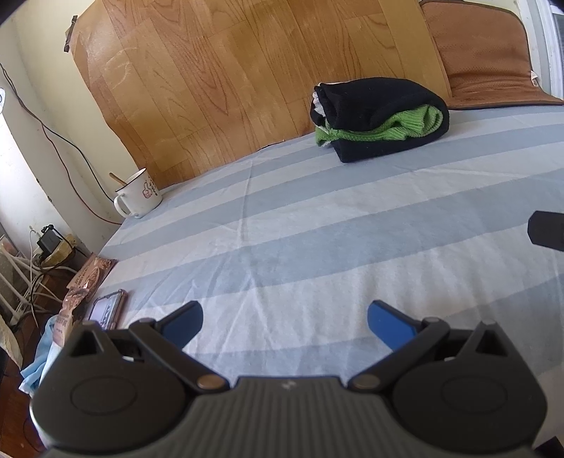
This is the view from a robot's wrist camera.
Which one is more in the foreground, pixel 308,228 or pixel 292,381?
pixel 292,381
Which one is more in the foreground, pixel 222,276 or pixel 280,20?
pixel 222,276
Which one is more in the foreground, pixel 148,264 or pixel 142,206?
pixel 148,264
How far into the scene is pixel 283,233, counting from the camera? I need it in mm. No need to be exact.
269
